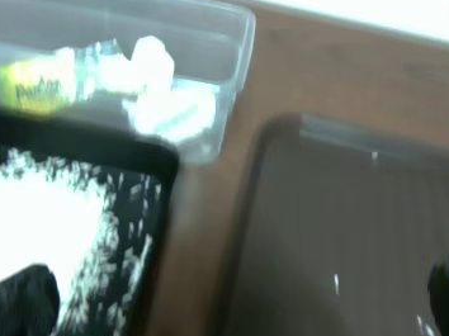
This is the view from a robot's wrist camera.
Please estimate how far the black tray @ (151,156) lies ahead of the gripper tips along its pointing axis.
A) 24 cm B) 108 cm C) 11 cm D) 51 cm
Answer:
A
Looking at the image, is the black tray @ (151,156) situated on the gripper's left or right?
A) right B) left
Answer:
B
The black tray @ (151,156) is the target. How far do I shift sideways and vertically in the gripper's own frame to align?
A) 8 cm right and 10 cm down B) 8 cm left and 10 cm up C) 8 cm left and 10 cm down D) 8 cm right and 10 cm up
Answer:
C
